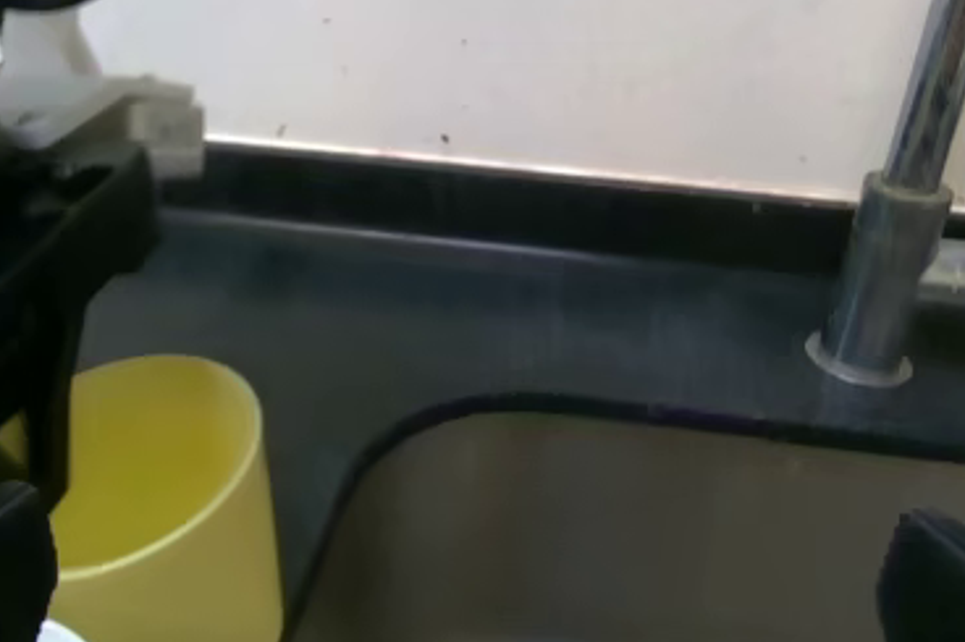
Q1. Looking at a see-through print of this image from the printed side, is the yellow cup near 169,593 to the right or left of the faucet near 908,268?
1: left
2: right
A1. 1

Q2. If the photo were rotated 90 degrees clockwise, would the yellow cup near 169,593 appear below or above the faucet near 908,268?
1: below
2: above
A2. 2

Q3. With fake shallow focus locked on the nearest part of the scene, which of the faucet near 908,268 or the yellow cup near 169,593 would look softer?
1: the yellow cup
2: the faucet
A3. 2

